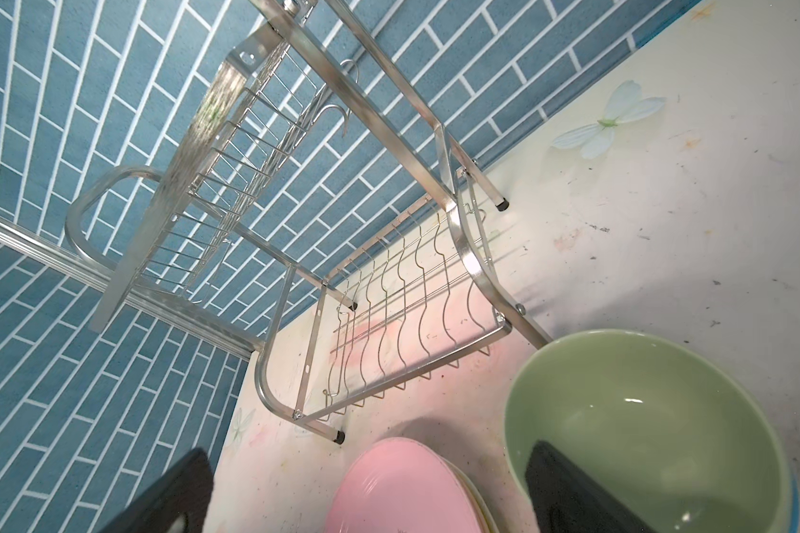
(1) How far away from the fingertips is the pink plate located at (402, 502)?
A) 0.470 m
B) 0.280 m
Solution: B
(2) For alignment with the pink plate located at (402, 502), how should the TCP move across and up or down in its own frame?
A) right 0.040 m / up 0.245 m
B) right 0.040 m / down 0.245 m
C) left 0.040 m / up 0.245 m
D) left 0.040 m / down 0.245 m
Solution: B
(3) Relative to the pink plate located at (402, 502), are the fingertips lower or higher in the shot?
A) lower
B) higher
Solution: B
